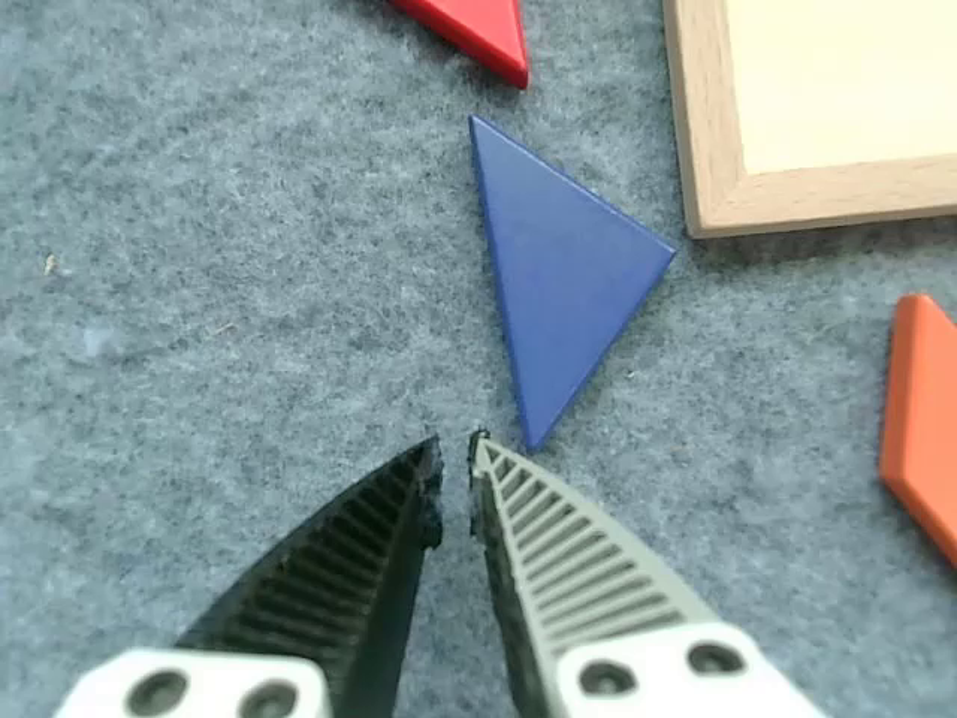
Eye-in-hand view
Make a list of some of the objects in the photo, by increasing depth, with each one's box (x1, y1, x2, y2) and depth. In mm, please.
1. orange block: [881, 295, 957, 565], 121 mm
2. blue triangle block: [470, 115, 674, 450], 126 mm
3. red block: [392, 0, 528, 88], 129 mm
4. wooden tray: [664, 0, 957, 238], 132 mm

